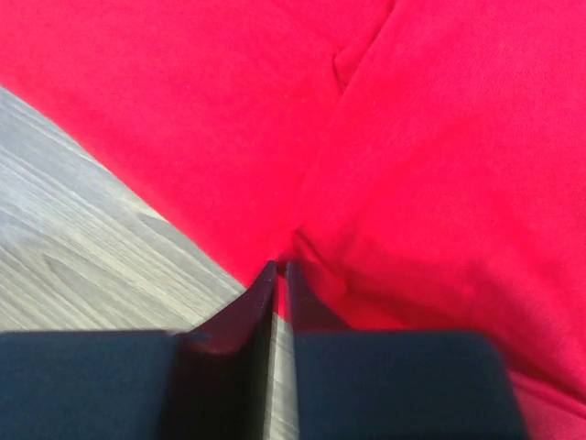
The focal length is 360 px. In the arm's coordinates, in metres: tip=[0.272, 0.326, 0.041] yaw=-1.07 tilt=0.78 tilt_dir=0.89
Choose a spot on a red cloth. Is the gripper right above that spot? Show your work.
Red cloth: at (394, 146)
Spot straight below the gripper: (294, 259)
Offset right in the picture ~ 0.043 m
Offset up in the picture ~ 0.049 m
Picture right, in the arm's axes = (cos(yaw), sin(yaw)) = (cos(-1.07), sin(-1.07)) = (0.480, -0.877)
Picture up, in the arm's axes = (-sin(yaw), cos(yaw)) = (0.877, 0.480)
Move = offset right * picture right + offset up * picture up = 0.043 * (0.480, -0.877) + 0.049 * (0.877, 0.480) = (0.064, -0.014) m
Goal = tip + move = (0.272, 0.326) + (0.064, -0.014) = (0.336, 0.312) m
Distance to move = sqrt(0.064**2 + (-0.014)**2) = 0.066 m
Lined up (within 0.02 m)? 0.066 >= 0.02, so no
